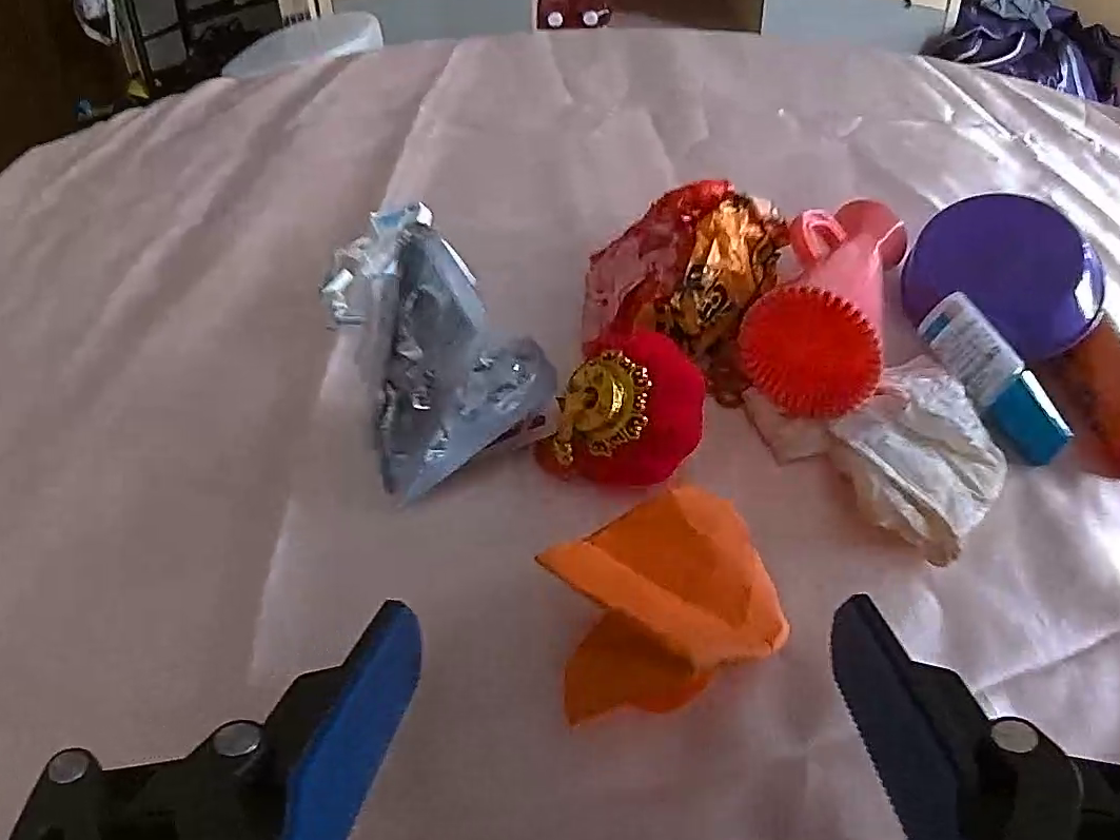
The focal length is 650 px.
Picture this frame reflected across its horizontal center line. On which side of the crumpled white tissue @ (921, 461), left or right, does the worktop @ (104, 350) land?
left
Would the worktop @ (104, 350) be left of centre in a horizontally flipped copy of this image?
no
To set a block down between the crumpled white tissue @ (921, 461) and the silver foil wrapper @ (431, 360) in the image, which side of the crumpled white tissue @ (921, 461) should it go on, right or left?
left
